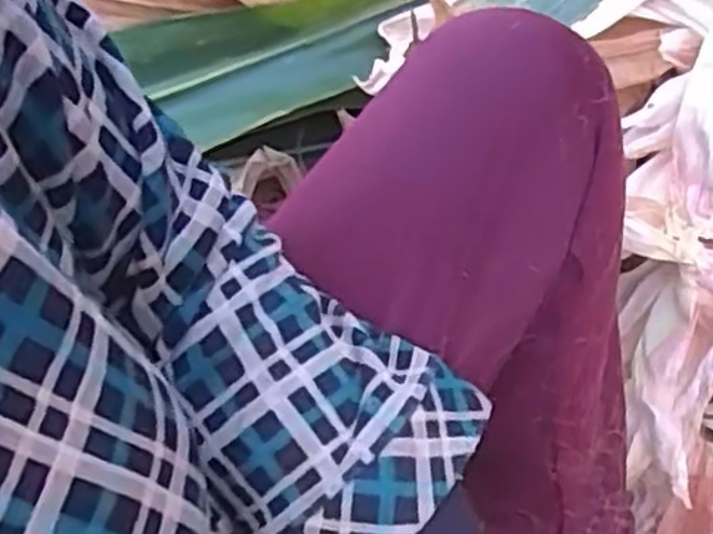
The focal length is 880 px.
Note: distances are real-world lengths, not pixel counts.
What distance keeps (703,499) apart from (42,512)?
0.473 metres

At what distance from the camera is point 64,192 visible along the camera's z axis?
0.322 metres

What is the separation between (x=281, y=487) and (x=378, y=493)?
0.042 metres

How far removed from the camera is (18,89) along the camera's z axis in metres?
0.297

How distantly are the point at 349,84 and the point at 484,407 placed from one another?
0.356 metres

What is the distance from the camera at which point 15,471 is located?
0.262 metres

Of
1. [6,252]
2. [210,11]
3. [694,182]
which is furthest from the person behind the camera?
[210,11]

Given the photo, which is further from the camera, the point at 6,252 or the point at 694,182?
the point at 694,182

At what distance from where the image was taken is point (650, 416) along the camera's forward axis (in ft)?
2.028

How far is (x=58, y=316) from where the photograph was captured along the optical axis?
279mm

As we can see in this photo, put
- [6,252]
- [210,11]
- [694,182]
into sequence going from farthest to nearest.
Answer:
[210,11], [694,182], [6,252]

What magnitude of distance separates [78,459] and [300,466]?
0.120 metres

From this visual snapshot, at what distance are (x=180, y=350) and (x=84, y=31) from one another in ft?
0.433

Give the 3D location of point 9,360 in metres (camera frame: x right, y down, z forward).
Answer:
(-0.090, 0.024, 0.264)

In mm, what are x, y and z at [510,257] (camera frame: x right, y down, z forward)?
(77, -5, 432)

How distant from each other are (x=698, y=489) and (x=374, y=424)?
1.095 feet

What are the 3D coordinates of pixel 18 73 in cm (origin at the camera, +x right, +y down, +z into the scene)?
(-10.1, -6.1, 29.4)

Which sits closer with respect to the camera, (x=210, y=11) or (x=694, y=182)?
(x=694, y=182)

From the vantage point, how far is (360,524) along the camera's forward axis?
1.198 ft

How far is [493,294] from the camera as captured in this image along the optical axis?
1.423 feet

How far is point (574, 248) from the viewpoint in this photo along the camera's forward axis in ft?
1.453

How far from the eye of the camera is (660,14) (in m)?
0.652
